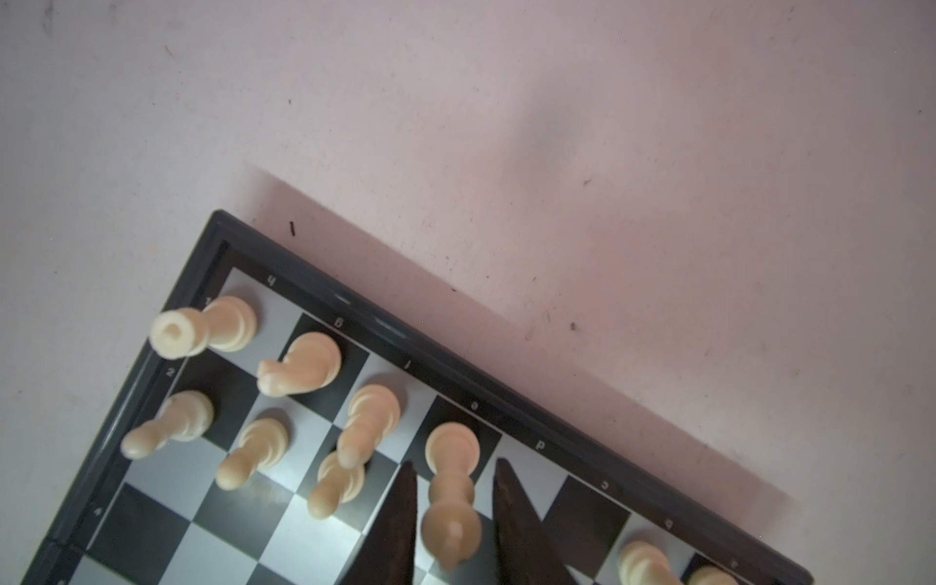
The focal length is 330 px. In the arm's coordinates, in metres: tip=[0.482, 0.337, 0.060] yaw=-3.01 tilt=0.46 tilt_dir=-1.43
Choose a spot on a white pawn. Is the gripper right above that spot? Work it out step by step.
White pawn: at (183, 419)
Where the gripper would land: (448, 479)
Offset right in the picture ≈ -0.087 m
Offset up in the picture ≈ 0.012 m
Picture right, in the arm's axes = (cos(yaw), sin(yaw)) = (cos(-3.01), sin(-3.01)) = (-0.991, -0.131)
Picture up, in the arm's axes = (-sin(yaw), cos(yaw)) = (0.131, -0.991)
Move = offset right * picture right + offset up * picture up = -0.087 * (-0.991, -0.131) + 0.012 * (0.131, -0.991) = (0.088, 0.000) m
Goal = tip + move = (0.482, 0.337) + (0.088, 0.000) = (0.570, 0.337) m
Length of the move = sqrt(0.088^2 + 0.000^2) = 0.088 m
Lined up (within 0.02 m)? 0.088 >= 0.02, so no
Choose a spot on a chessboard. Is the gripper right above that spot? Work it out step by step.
Chessboard: at (147, 525)
Where the gripper would land: (448, 479)
Offset right in the picture ≈ -0.110 m
Offset up in the picture ≈ -0.028 m
Picture right, in the arm's axes = (cos(yaw), sin(yaw)) = (cos(-3.01), sin(-3.01)) = (-0.991, -0.131)
Picture up, in the arm's axes = (-sin(yaw), cos(yaw)) = (0.131, -0.991)
Move = offset right * picture right + offset up * picture up = -0.110 * (-0.991, -0.131) + (-0.028) * (0.131, -0.991) = (0.105, 0.042) m
Goal = tip + move = (0.482, 0.337) + (0.105, 0.042) = (0.587, 0.379) m
Length of the move = sqrt(0.105^2 + 0.042^2) = 0.113 m
Lined up (within 0.02 m)? 0.113 >= 0.02, so no
